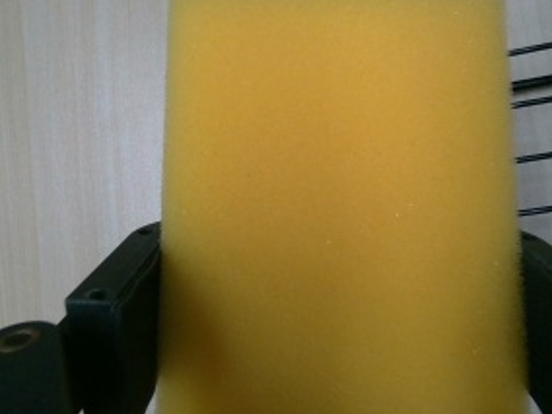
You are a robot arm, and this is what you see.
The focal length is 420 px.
[request] i need the depth for the yellow sponge seen at [339, 214]
No need to be exact. Answer in a sentence.
[reply] The yellow sponge seen at [339, 214] sits about 66 mm away.
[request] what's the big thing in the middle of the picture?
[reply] a yellow sponge
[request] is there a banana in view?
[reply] no, there isn't
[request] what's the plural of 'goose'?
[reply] geese
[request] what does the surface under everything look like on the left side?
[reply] it has a pale wood grain pattern with faint streaks.
[request] Estimate depth: point [512, 391]. No need to be exact. Tell me briefly.
[reply] About 66 mm from the camera.
